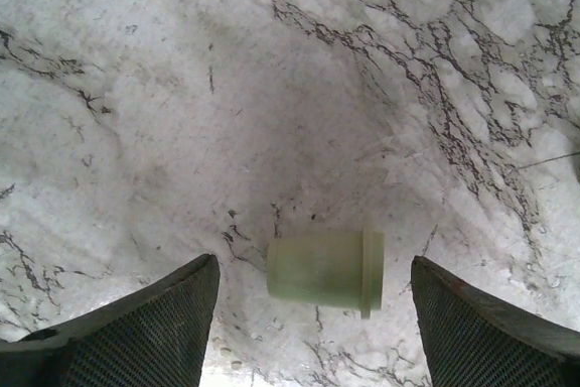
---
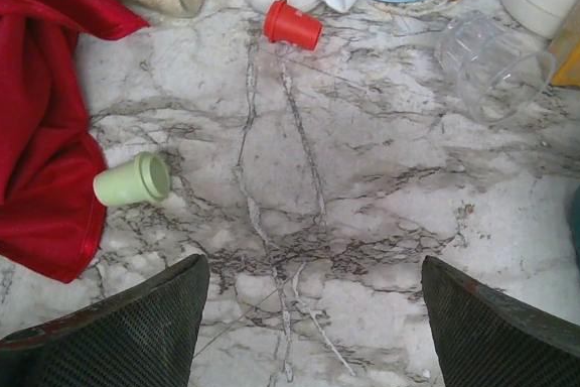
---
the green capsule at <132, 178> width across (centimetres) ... 3
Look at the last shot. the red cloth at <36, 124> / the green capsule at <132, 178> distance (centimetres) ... 7
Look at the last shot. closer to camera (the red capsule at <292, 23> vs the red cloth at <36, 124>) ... red cloth
